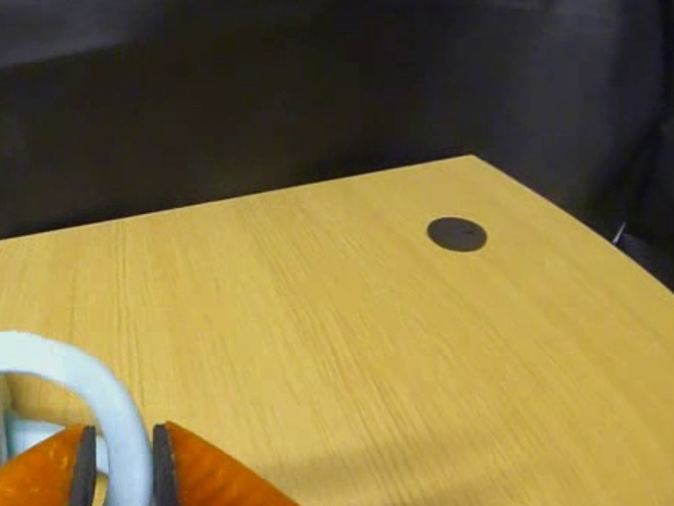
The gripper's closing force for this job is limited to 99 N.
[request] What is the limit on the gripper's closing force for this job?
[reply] 99 N
[request] Does point (x=324, y=3) or point (x=42, y=54) sit farther from the camera?
[reply] point (x=324, y=3)
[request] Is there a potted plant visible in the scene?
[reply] No, there is not.
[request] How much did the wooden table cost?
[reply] The photograph cannot reveal its price.
[request] How far is the wooden table at (x=385, y=360) from me, looking through this camera? In millimetres, please. Digits only.
[reply] 300
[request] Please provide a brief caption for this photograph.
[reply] Gripper holding a pale curved object at a table
